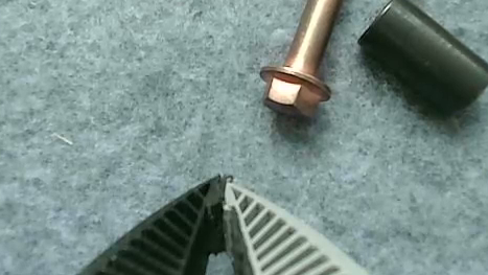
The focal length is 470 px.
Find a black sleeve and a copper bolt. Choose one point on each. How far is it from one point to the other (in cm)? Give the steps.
Black sleeve: at (427, 54), depth ≈ 12.7 cm
Copper bolt: at (321, 14), depth ≈ 13.4 cm
Gap across the image ≈ 3.0 cm
Depth gap = 13.4 - 12.7 = 0.7 cm
Distance = √(gap across the image² + depth gap²) = √(3.0² + 0.7²) = 3.1 cm
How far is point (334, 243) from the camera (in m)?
0.137
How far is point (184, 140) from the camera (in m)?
0.140
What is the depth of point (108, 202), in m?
0.139
